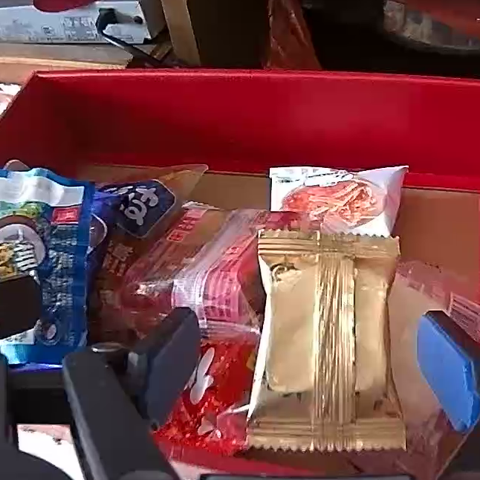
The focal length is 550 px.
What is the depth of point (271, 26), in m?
0.363
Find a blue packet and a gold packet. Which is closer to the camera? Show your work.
Blue packet: at (27, 221), depth ≈ 21.1 cm
Gold packet: at (324, 391), depth ≈ 16.8 cm
Depths: 16.8 < 21.1
Closer: gold packet
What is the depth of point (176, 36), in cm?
35.9
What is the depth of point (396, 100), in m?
0.262
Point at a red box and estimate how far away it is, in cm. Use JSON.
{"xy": [464, 137], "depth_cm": 27.1}
